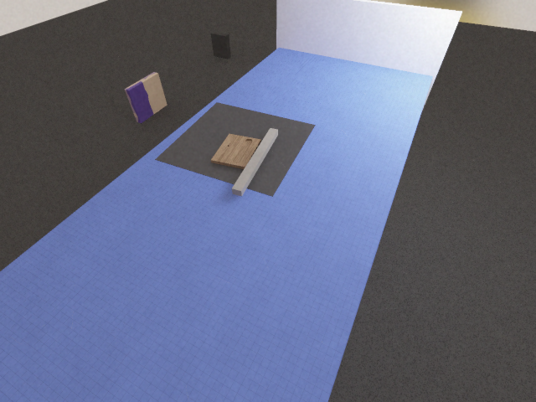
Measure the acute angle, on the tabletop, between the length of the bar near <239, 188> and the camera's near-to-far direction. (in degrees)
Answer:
21
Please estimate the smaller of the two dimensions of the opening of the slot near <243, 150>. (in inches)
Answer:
0.9
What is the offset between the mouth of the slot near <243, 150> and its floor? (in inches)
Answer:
0.2
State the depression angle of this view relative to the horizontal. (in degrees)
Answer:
47
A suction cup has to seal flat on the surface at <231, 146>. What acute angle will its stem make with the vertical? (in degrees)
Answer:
0
